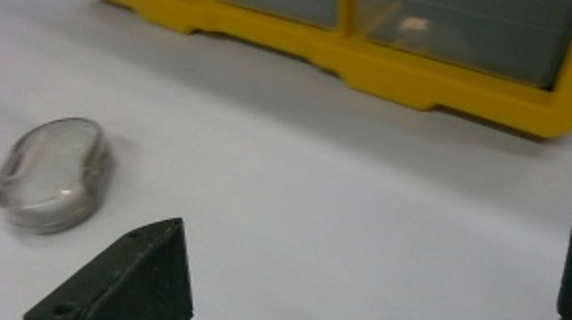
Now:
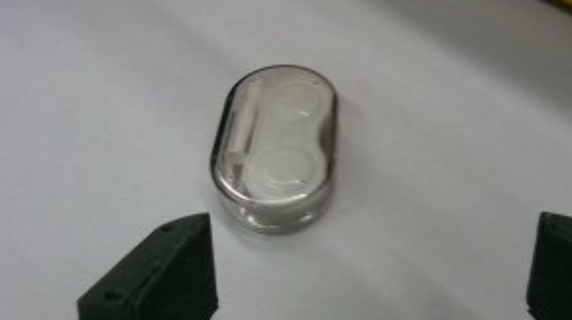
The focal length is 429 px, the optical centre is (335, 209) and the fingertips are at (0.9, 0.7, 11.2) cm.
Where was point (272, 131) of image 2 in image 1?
[48, 161]
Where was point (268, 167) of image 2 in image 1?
[38, 184]
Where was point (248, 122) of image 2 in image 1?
[31, 158]
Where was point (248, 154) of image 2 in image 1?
[27, 178]
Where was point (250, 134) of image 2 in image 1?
[31, 165]
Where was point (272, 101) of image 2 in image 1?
[52, 142]
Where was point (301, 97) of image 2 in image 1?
[75, 136]
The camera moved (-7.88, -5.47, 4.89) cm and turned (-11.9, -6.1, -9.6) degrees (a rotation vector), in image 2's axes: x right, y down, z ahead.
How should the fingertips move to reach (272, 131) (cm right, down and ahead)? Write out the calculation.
Same point in image 1: (48, 161)
Lens distortion: small
With the camera's turn undone = (48, 161) rotated by (11.9, 6.1, 9.6) degrees = (115, 29)
Parallax in x = 115 - 272 = -157 px
Pixels from centre = 115 - 335 = -220 px
Depth = (focal length × move right - pixels from centre × move ahead) / parallax = (429 × (-7.88) - (-220) × 4.89) / (-157) = (-3380.52 - (-1075.8)) / (-157) = -2304.72 / (-157) = 14.7 cm
Right of the camera = (x - centre x) × depth / focal length = (272 - 335) × 14.7 / 429 = -2.2 cm
Down from the camera = (y - centre y) × depth / focal length = (131 - 209) × 14.7 / 429 = -2.7 cm
Offset = (right, down, depth) - fingertips = (-2.2, -2.7, 14.7) - (0.9, 0.7, 11.2) = (-3.1, -3.4, 3.5) cm
Between the fingers? no
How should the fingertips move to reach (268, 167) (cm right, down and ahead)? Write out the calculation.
Same point in image 1: (38, 184)
Lens distortion: small
With the camera's turn undone = (38, 184) rotated by (11.9, 6.1, 9.6) degrees = (105, 52)
Parallax in x = 105 - 268 = -163 px
Pixels from centre = 105 - 335 = -230 px
Depth = (focal length × move right - pixels from centre × move ahead) / parallax = (429 × (-7.88) - (-230) × 4.89) / (-163) = (-3380.52 - (-1124.7)) / (-163) = -2255.82 / (-163) = 13.8 cm
Right of the camera = (x - centre x) × depth / focal length = (268 - 335) × 13.8 / 429 = -2.2 cm
Down from the camera = (y - centre y) × depth / focal length = (167 - 209) × 13.8 / 429 = -1.4 cm
Offset = (right, down, depth) - fingertips = (-2.2, -1.4, 13.8) - (0.9, 0.7, 11.2) = (-3.1, -2.1, 2.6) cm
Between the fingers? no
